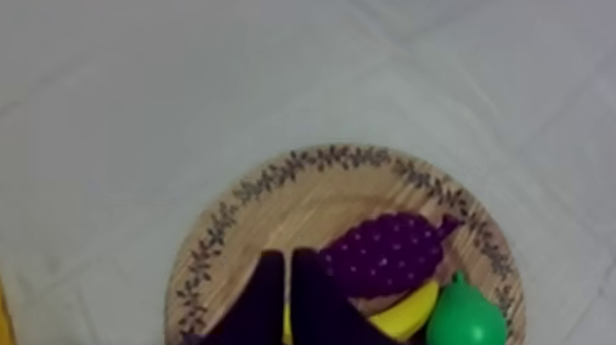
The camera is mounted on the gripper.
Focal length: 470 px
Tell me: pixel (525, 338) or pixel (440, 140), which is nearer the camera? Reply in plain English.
Pixel (525, 338).
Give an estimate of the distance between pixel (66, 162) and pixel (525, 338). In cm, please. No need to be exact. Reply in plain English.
It's about 51 cm.
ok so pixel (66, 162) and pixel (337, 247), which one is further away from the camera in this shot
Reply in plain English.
My answer is pixel (66, 162).
